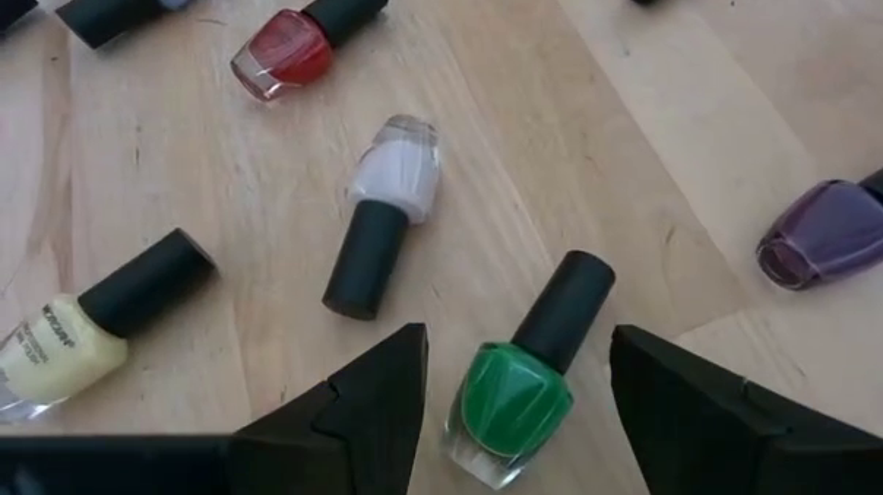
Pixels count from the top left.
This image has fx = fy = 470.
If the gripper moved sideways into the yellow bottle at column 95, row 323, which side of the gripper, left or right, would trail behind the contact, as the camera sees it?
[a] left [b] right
b
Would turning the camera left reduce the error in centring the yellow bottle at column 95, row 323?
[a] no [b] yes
b
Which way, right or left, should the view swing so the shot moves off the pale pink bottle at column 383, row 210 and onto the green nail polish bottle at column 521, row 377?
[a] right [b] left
a
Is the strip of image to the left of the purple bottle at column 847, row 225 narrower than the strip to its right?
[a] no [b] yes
a
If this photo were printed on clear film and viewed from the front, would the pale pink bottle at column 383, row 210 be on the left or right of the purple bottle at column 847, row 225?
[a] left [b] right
a
